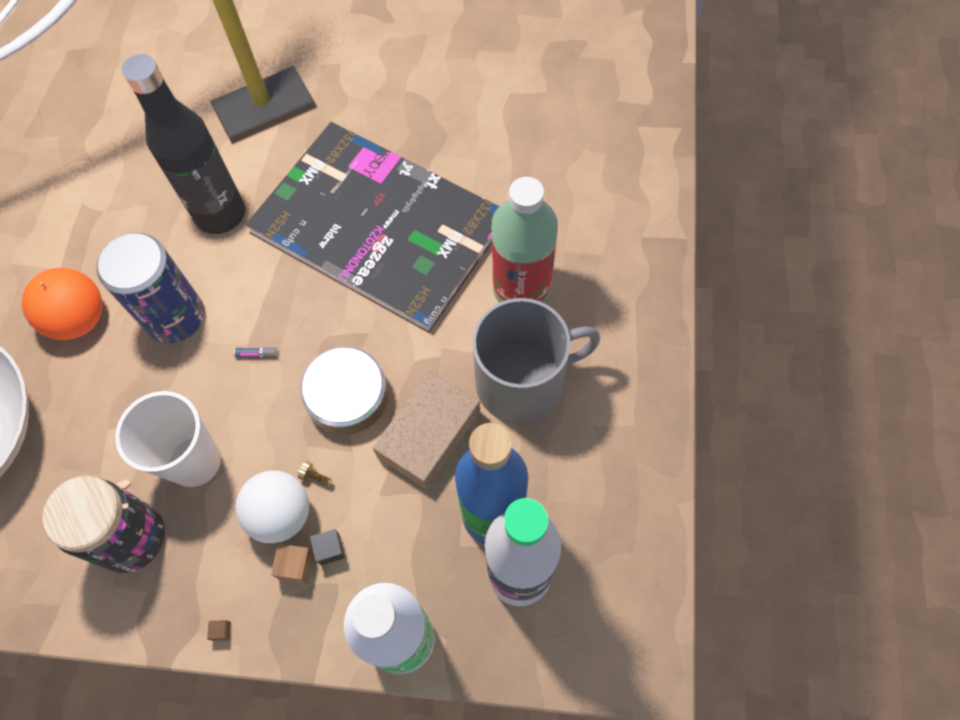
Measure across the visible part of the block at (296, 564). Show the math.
Physical size ≈ 3.4 cm
Endpoints: (274, 560), (311, 567)
Apparent size = √((311 - 274)² + (567 - 560)²) = 38 px
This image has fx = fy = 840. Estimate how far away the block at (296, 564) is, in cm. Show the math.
Depth = focal length · physical size / apparent size = 840 · 3.4 / 38 = 75.2 cm
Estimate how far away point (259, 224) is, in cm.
93.0
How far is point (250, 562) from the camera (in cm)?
80.3
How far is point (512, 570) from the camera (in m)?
0.64
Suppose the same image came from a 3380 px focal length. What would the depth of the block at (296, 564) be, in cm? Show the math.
Depth = focal length · physical size / apparent size = 3380 · 3.4 / 38 = 302.4 cm
